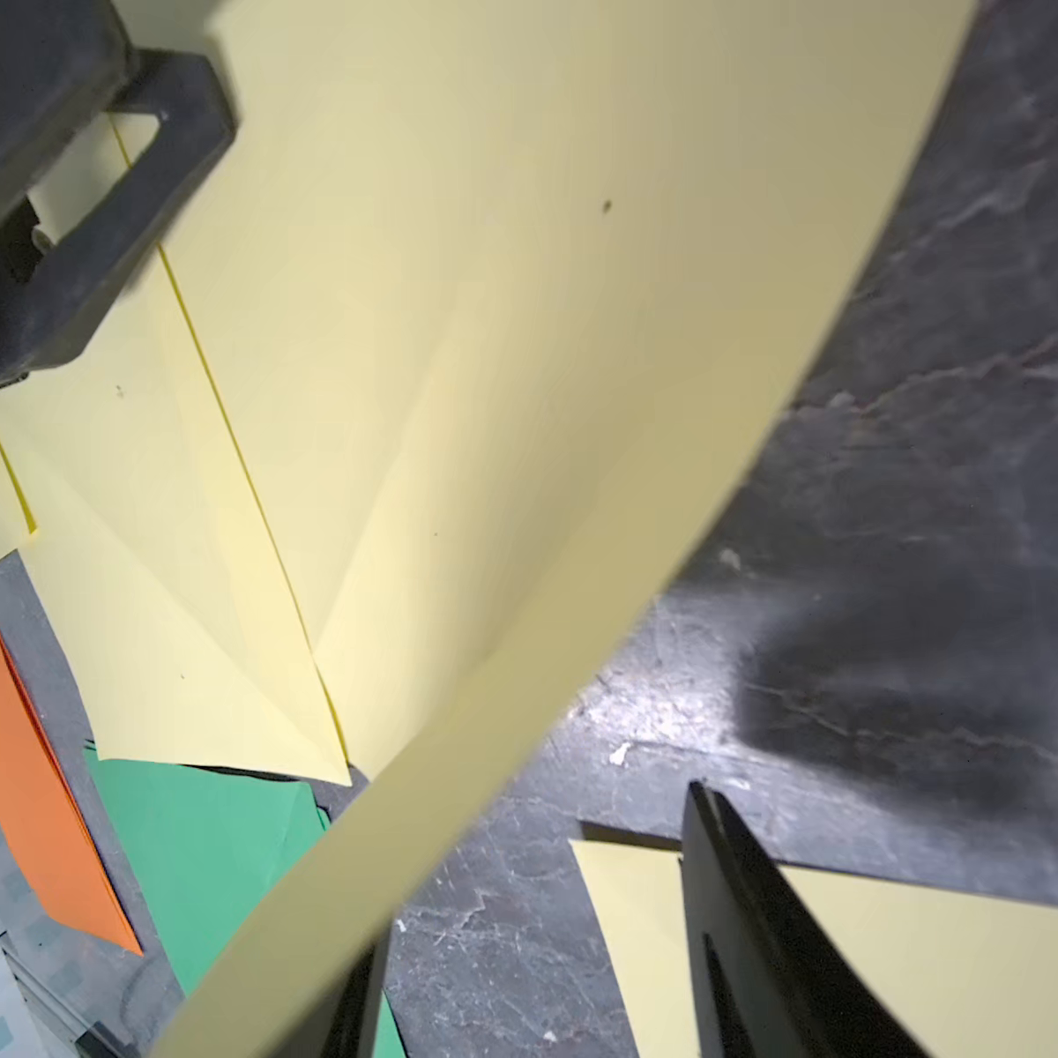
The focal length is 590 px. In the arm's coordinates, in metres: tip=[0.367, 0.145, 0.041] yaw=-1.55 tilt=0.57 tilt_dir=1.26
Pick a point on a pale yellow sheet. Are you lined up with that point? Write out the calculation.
Pale yellow sheet: pixel (997, 979)
Spot straight below the gripper: (613, 736)
Offset right in the image ≈ 0.067 m
Offset up in the image ≈ -0.018 m
Image right, in the arm's axes = (cos(yaw), sin(yaw)) = (cos(-1.55), sin(-1.55)) = (0.021, -1.000)
Image up, in the arm's axes = (-sin(yaw), cos(yaw)) = (1.000, 0.021)
Move = offset right × image right + offset up × image up = 0.067 × (0.021, -1.000) + (-0.018) × (1.000, 0.021) = (-0.017, -0.067) m
Target = tip + move = (0.367, 0.145) + (-0.017, -0.067) = (0.350, 0.078) m
Distance to move = √((-0.017)² + (-0.067)²) = 0.069 m
Lined up (within 0.02 m)? 0.069 ≥ 0.02, so no
